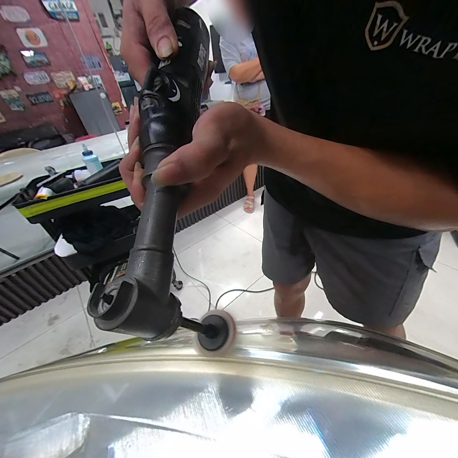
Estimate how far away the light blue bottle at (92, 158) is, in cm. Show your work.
Endpoints: (82, 143), (97, 171)
Real size ≈ 14.0 cm
Size in pixels = √((97 − 82)² + (171 − 143)²) = 32 px
Focal length ≈ 200 px
Depth = focal length × real size / size in pixels = 200 × 14.0 / 32 = 87.5 cm
